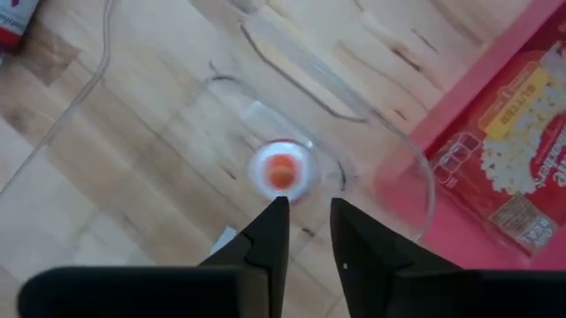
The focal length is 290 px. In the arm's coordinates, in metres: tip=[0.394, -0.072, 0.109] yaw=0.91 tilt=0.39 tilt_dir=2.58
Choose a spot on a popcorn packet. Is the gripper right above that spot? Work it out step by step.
Popcorn packet: pixel (513, 150)
Spot straight below the gripper: (302, 187)
Offset right in the picture ≈ 0.154 m
Offset up in the picture ≈ 0.028 m
Picture right, in the arm's axes = (cos(yaw), sin(yaw)) = (cos(0.91), sin(0.91)) = (0.614, 0.790)
Picture up, in the arm's axes = (-sin(yaw), cos(yaw)) = (-0.790, 0.614)
Move = offset right · picture right + offset up · picture up = 0.154 · (0.614, 0.790) + 0.028 · (-0.790, 0.614) = (0.072, 0.139) m
New position = tip + move = (0.394, -0.072) + (0.072, 0.139) = (0.466, 0.067) m
Length of the move = √(0.072² + 0.139²) = 0.157 m
Lined up (within 0.02 m)? 0.157 ≥ 0.02, so no
